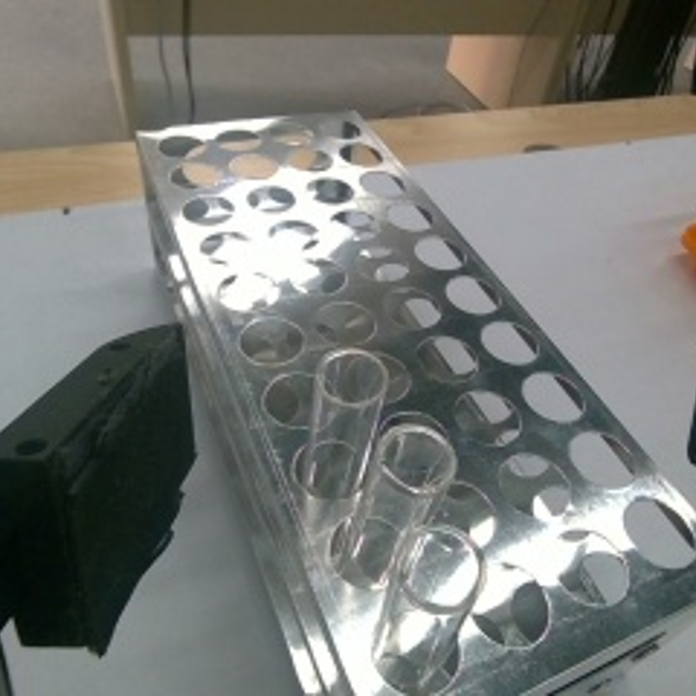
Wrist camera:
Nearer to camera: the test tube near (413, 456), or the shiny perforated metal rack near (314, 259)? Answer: The test tube.
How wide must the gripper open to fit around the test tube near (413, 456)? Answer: 1.3 centimeters.
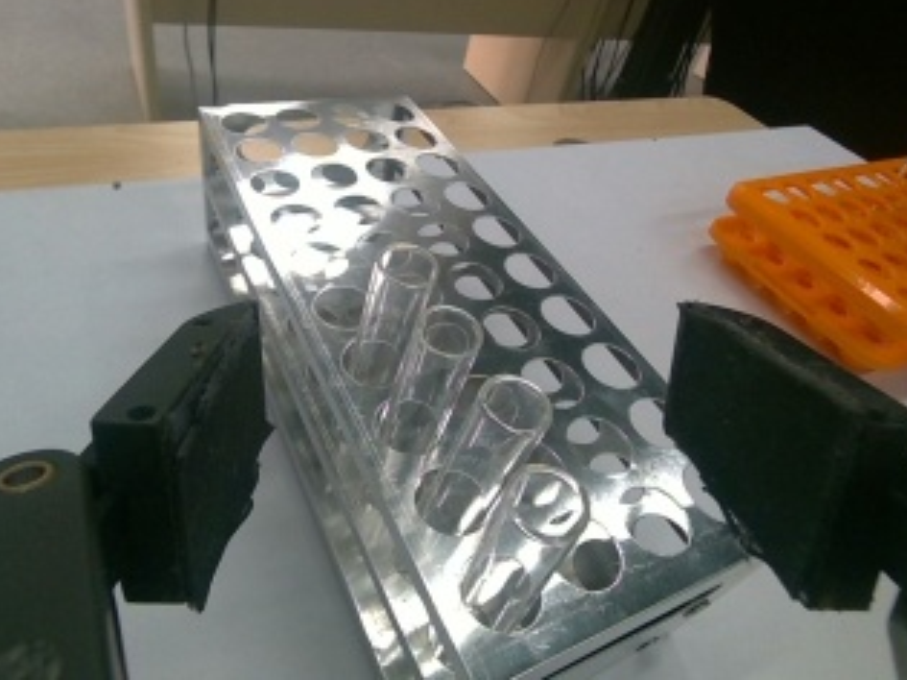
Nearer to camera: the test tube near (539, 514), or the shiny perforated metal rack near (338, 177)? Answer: The test tube.
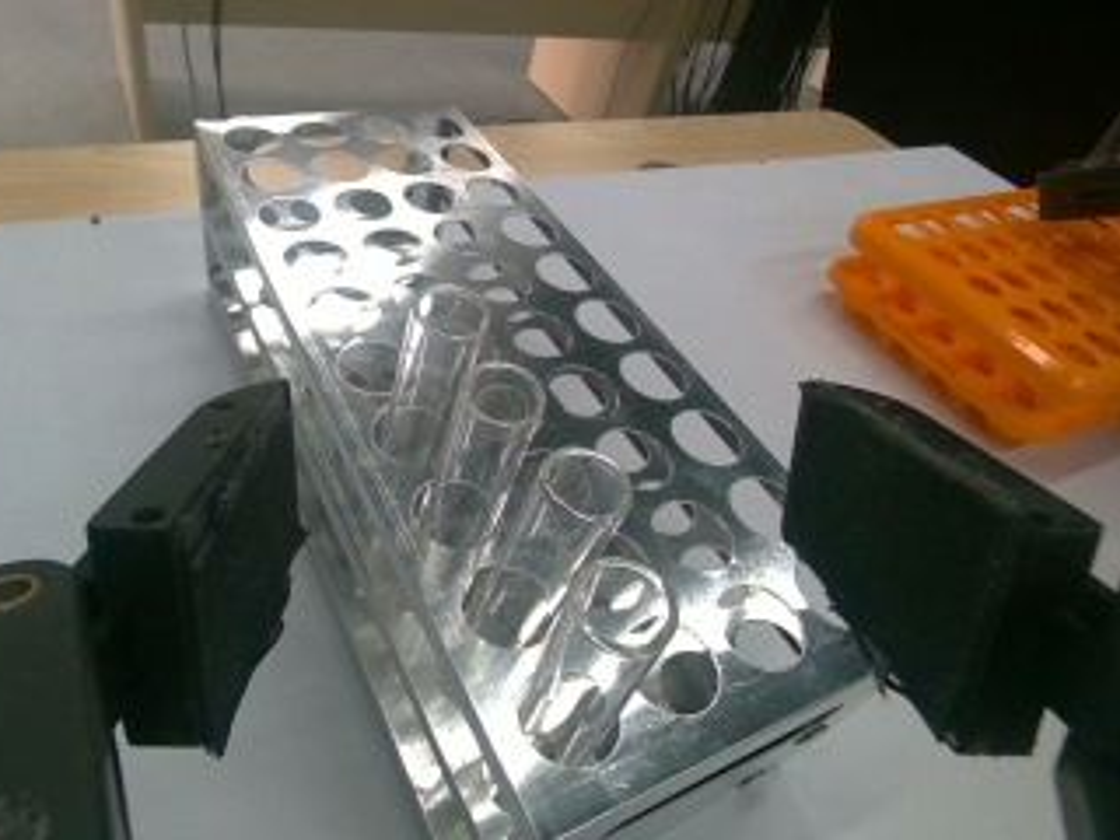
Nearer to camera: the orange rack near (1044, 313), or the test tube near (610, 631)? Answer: The test tube.
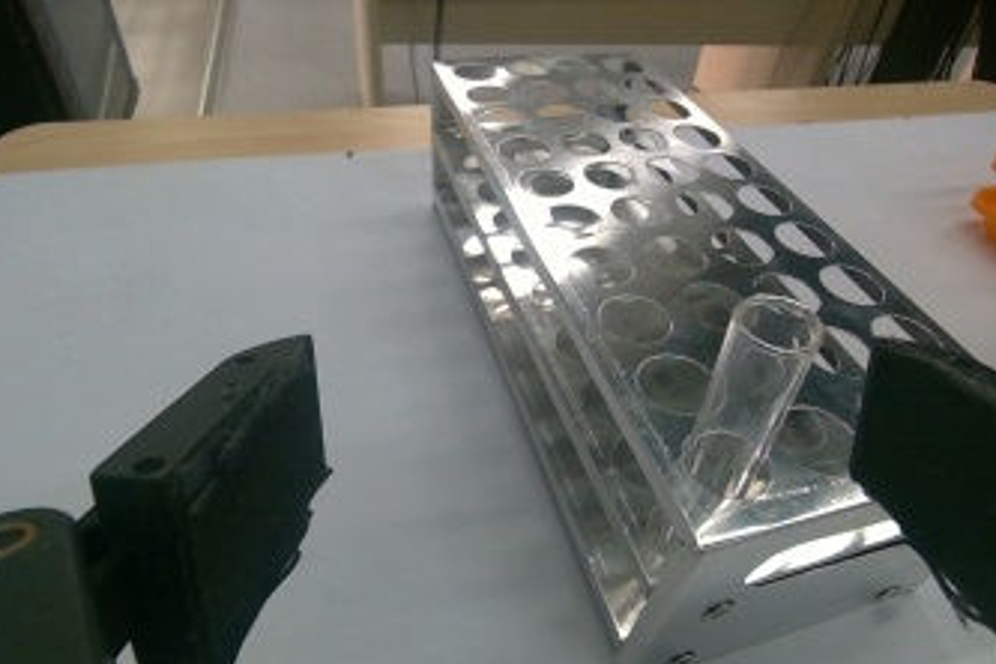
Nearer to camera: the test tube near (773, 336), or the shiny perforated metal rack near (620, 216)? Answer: The test tube.
